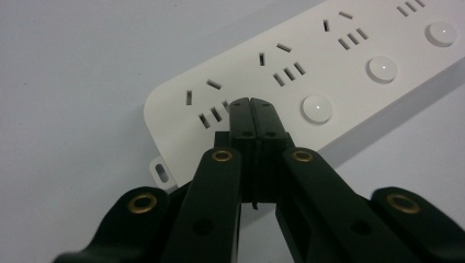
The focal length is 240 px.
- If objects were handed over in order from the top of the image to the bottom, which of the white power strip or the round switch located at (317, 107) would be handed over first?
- The white power strip
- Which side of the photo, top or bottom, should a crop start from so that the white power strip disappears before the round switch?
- Top
